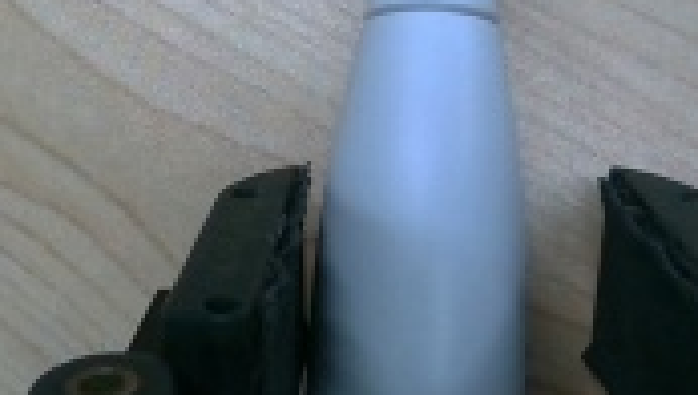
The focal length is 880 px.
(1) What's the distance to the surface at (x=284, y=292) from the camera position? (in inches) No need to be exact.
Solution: 3
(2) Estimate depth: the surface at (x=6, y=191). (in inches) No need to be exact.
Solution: 5
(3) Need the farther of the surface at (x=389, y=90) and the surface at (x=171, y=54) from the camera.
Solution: surface at (x=171, y=54)
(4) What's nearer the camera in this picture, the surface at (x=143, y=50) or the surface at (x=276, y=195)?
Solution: surface at (x=276, y=195)
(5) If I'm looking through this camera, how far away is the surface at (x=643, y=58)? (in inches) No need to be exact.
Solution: 4
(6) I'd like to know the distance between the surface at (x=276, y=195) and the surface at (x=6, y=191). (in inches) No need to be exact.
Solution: 2
